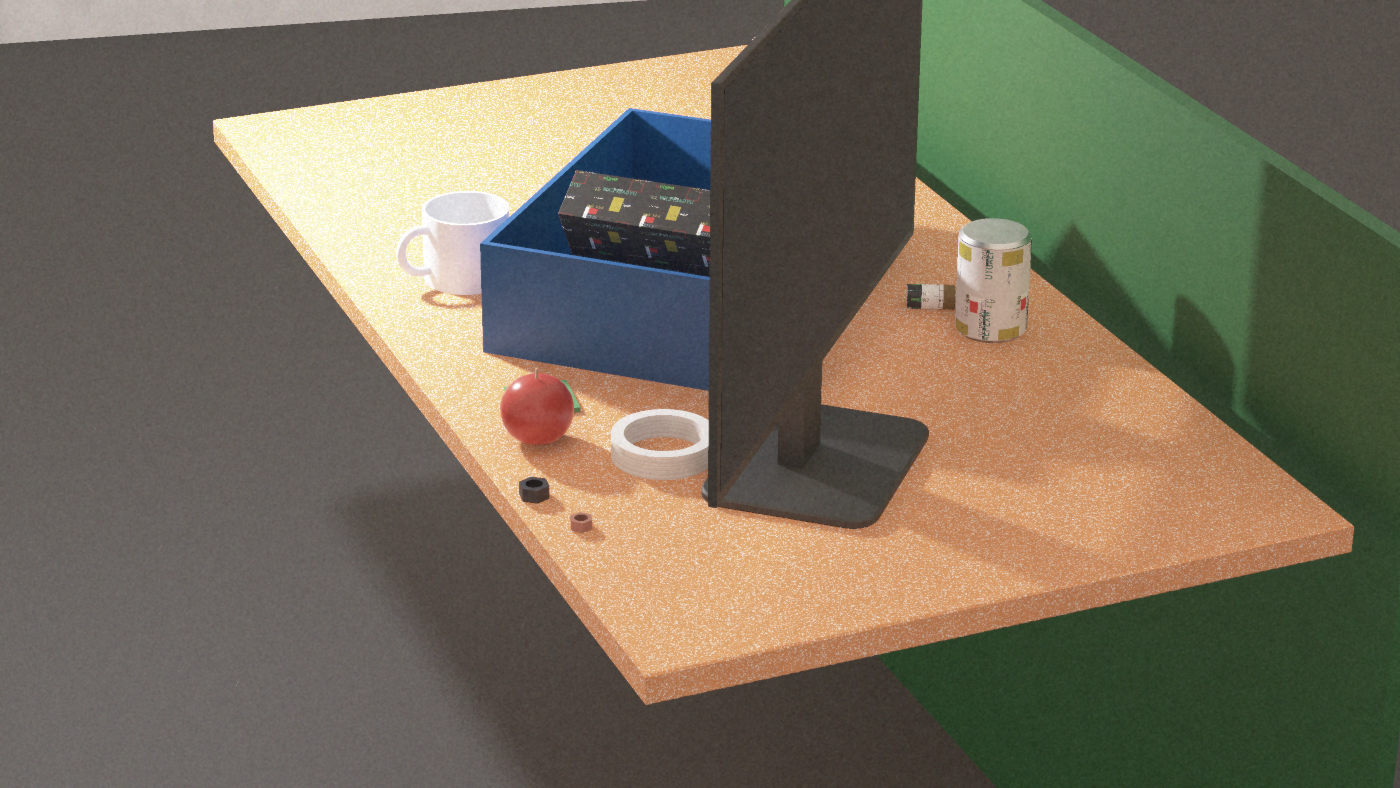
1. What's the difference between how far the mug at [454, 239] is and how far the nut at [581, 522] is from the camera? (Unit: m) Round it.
Approximately 0.4 m.
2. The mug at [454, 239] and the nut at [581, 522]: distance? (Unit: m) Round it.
Approximately 0.5 m.
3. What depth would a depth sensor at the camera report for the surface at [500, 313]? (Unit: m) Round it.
Approximately 3.2 m.
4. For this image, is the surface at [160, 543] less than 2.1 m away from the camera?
No.
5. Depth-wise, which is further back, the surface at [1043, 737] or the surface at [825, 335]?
The surface at [1043, 737].
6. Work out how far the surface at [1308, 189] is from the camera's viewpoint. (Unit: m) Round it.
Approximately 3.0 m.
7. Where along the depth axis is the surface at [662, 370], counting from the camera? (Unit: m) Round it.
Approximately 3.2 m.
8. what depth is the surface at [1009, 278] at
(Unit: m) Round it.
Approximately 3.2 m.
